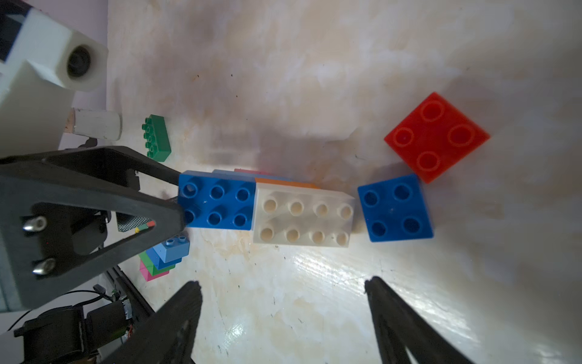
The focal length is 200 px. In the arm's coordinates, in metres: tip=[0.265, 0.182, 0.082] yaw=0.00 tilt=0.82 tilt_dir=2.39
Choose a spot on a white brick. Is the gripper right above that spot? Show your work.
White brick: at (305, 218)
Spot straight below the gripper: (347, 254)
Offset right in the image ≈ -0.009 m
Offset up in the image ≈ 0.028 m
Image right, in the arm's axes = (cos(yaw), sin(yaw)) = (cos(0.00), sin(0.00)) = (1.000, 0.000)
Image up, in the arm's axes = (-sin(yaw), cos(yaw)) = (0.000, 1.000)
Move = offset right × image right + offset up × image up = -0.009 × (1.000, 0.000) + 0.028 × (0.000, 1.000) = (-0.009, 0.028) m
Goal = tip + move = (0.265, 0.182) + (-0.009, 0.028) = (0.256, 0.210) m
Distance to move = √((-0.009)² + 0.028²) = 0.029 m
Lined up (within 0.02 m)? 0.029 ≥ 0.02, so no
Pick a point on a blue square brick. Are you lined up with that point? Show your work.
Blue square brick: at (396, 208)
Spot straight below the gripper: (347, 254)
Offset right in the image ≈ 0.037 m
Offset up in the image ≈ 0.035 m
Image right, in the arm's axes = (cos(yaw), sin(yaw)) = (cos(0.00), sin(0.00)) = (1.000, 0.000)
Image up, in the arm's axes = (-sin(yaw), cos(yaw)) = (0.000, 1.000)
Move = offset right × image right + offset up × image up = 0.037 × (1.000, 0.000) + 0.035 × (0.000, 1.000) = (0.037, 0.035) m
Goal = tip + move = (0.265, 0.182) + (0.037, 0.035) = (0.302, 0.217) m
Distance to move = √(0.037² + 0.035²) = 0.051 m
Lined up (within 0.02 m)? 0.051 ≥ 0.02, so no
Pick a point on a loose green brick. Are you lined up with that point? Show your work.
Loose green brick: at (155, 138)
Spot straight below the gripper: (347, 254)
Offset right in the image ≈ -0.300 m
Offset up in the image ≈ 0.118 m
Image right, in the arm's axes = (cos(yaw), sin(yaw)) = (cos(0.00), sin(0.00)) = (1.000, 0.000)
Image up, in the arm's axes = (-sin(yaw), cos(yaw)) = (0.000, 1.000)
Move = offset right × image right + offset up × image up = -0.300 × (1.000, 0.000) + 0.118 × (0.000, 1.000) = (-0.300, 0.118) m
Goal = tip + move = (0.265, 0.182) + (-0.300, 0.118) = (-0.035, 0.300) m
Distance to move = √((-0.300)² + 0.118²) = 0.322 m
Lined up (within 0.02 m)? 0.322 ≥ 0.02, so no
